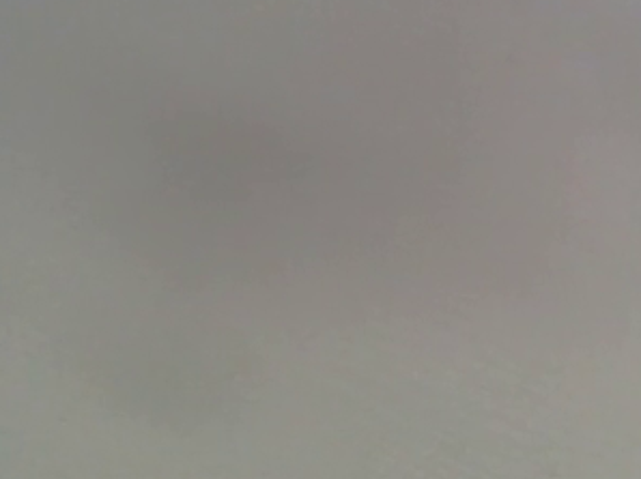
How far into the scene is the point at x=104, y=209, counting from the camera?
22.6 cm.
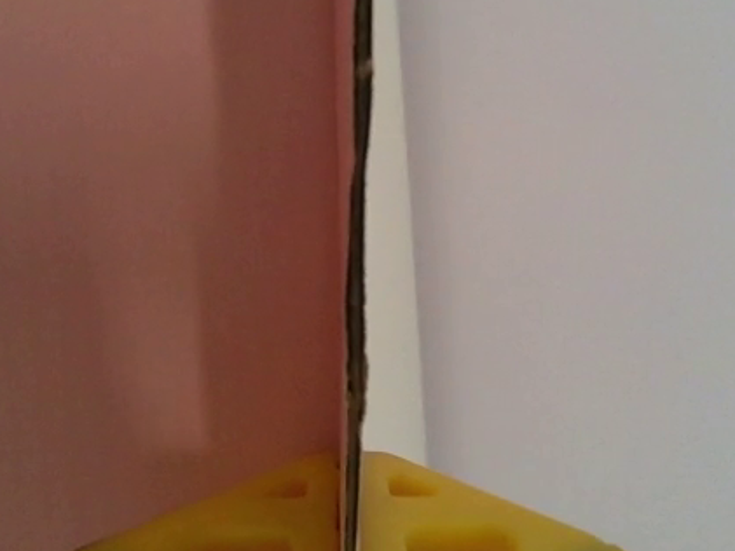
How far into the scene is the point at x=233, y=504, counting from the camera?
7.6 cm.
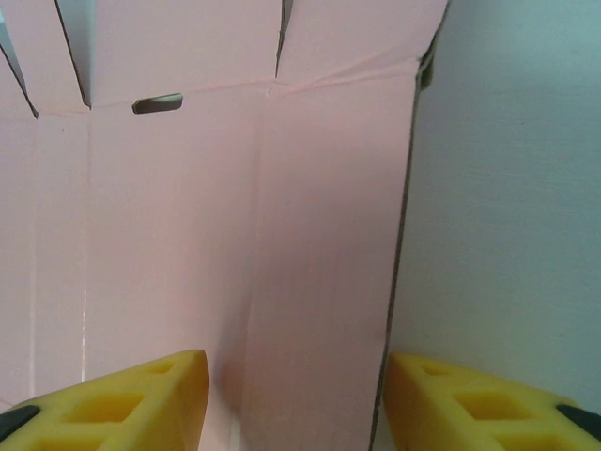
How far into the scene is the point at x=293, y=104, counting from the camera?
9.7 cm.
